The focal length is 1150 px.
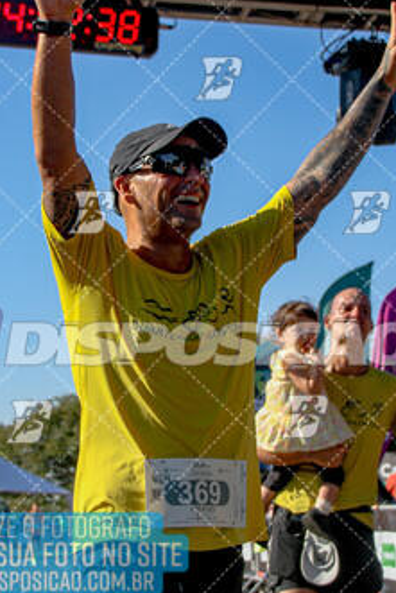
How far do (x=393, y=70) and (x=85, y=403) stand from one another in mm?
1435

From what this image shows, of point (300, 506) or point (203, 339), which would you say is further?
point (300, 506)

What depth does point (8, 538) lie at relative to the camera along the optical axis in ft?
53.8

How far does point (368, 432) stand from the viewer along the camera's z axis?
5230mm

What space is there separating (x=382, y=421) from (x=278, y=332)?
0.63 meters

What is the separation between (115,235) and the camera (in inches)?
120

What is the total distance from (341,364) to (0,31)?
12.5 feet

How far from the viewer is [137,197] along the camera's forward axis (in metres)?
3.14

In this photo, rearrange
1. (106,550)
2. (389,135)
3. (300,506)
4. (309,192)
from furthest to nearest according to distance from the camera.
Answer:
(389,135) → (300,506) → (309,192) → (106,550)

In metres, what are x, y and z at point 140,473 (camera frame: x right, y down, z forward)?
(-0.14, 0.43, 2.85)

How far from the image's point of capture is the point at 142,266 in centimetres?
306

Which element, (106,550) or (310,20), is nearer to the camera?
(106,550)

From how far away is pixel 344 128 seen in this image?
345cm

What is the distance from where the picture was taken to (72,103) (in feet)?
9.24

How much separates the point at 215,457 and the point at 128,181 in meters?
0.79

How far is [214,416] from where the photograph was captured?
2954mm

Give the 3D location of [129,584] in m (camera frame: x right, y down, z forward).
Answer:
(-0.16, 0.69, 2.79)

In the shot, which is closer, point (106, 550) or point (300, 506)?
point (106, 550)

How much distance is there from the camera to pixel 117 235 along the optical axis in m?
3.07

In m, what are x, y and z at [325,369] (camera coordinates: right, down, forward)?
(0.59, 0.34, 5.38)

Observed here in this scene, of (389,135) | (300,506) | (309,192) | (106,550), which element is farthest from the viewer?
(389,135)

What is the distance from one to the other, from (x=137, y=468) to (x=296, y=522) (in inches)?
94.8

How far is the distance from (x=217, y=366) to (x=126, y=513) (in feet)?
1.43
